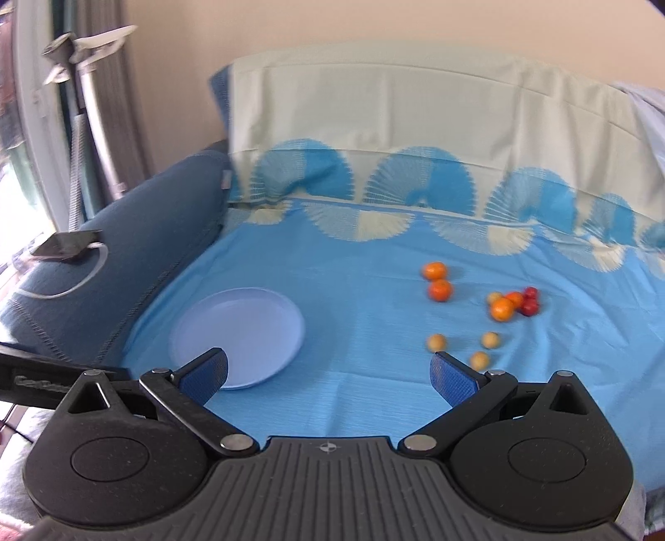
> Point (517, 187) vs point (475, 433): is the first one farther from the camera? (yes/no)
Yes.
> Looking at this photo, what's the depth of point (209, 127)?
87.1 cm.
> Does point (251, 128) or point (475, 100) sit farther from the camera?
Point (251, 128).
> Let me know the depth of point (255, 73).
61.9 cm.
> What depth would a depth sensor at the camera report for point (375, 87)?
58.9 cm.
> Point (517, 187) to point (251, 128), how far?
64.6 cm.
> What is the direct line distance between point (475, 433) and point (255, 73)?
80.2 cm.
